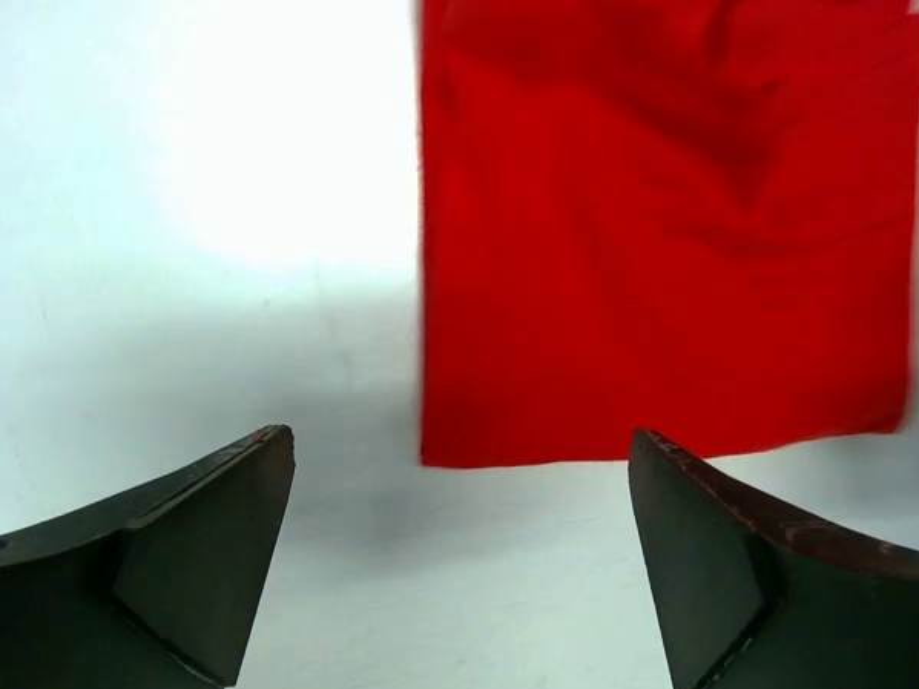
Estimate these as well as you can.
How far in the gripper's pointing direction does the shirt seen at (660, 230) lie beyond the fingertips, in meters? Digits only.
0.142
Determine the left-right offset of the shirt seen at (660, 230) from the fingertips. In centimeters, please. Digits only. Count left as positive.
-8.6
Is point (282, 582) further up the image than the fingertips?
no
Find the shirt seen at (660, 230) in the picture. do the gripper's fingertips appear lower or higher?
lower
